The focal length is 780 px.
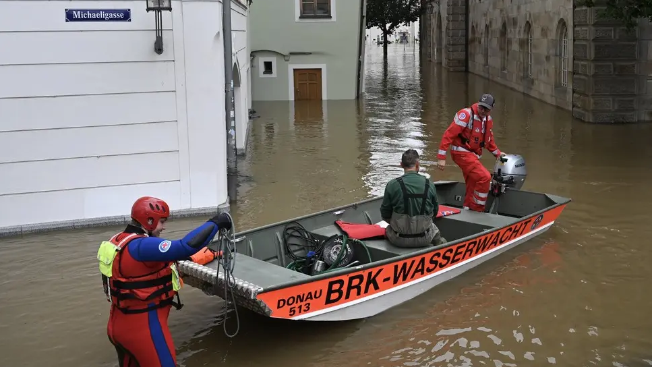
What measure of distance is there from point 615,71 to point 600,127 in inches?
62.3

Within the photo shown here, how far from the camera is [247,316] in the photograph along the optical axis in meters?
7.71

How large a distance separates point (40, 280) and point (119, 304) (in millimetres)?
3384

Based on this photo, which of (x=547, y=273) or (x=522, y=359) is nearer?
(x=522, y=359)

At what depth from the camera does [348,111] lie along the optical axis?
25082mm

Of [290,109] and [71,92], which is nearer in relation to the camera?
[71,92]

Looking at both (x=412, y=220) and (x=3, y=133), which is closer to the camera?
(x=412, y=220)

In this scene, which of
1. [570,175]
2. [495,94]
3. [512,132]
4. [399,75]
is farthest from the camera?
[399,75]

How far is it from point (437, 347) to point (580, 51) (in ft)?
52.3

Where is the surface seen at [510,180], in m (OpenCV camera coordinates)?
(2.57, -0.04, 10.67)

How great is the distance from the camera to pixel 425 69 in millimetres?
48925

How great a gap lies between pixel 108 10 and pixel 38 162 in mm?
2219

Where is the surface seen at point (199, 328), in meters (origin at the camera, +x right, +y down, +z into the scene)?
(-1.20, 1.38, 7.51)

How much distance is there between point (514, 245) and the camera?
953cm

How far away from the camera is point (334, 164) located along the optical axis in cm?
1587

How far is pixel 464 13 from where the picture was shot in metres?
42.8

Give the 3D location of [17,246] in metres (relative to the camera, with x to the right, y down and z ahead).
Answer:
(-3.91, 0.80, 10.10)

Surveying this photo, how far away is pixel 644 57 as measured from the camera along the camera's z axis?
65.1 feet

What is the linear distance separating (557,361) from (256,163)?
405 inches

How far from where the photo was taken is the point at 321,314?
272 inches

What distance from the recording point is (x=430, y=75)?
4237 cm

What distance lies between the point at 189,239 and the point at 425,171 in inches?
385

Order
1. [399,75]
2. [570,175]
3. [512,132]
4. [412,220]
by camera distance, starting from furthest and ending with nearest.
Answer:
[399,75]
[512,132]
[570,175]
[412,220]
